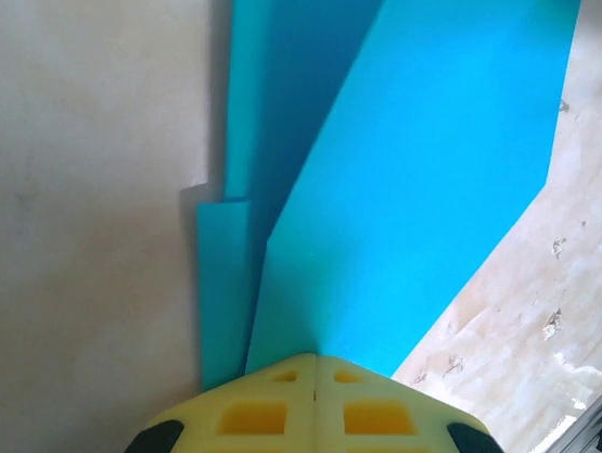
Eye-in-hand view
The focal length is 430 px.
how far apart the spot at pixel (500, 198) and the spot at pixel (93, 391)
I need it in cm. 9.9 centimeters
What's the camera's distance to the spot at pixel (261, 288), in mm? 77 millimeters
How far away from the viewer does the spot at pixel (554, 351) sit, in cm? 18.0 centimeters
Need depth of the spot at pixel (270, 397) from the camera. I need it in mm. 72 millimeters
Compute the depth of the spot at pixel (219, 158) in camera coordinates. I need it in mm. 66 millimeters
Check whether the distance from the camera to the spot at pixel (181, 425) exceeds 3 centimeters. Yes
